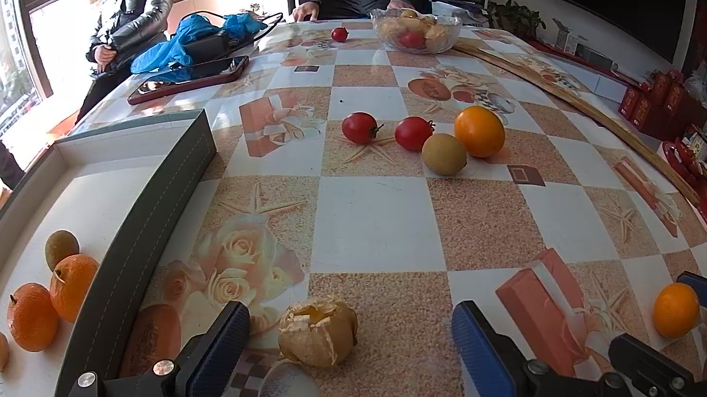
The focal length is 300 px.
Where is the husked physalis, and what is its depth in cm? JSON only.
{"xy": [318, 333], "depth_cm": 9.0}
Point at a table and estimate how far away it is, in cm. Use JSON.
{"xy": [371, 230], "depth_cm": 14.9}
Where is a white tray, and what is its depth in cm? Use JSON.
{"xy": [112, 148], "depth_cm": 19.1}
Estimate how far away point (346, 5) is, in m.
0.960
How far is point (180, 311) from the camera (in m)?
0.118
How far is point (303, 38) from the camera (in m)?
0.390
